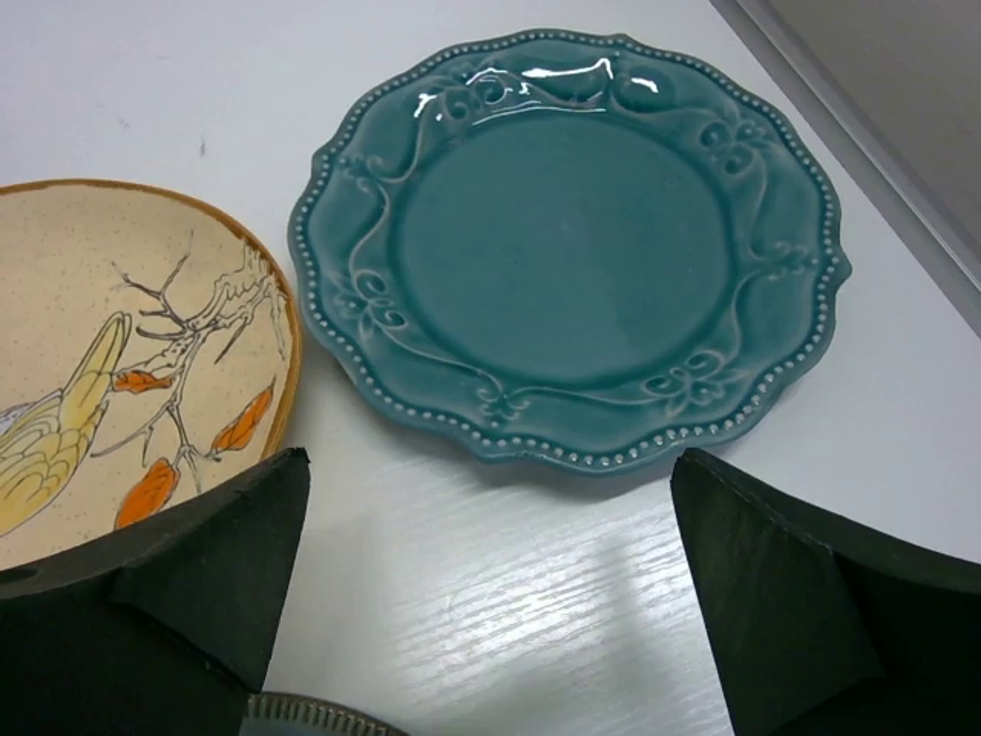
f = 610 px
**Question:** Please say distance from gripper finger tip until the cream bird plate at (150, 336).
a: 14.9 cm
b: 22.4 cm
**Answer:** a: 14.9 cm

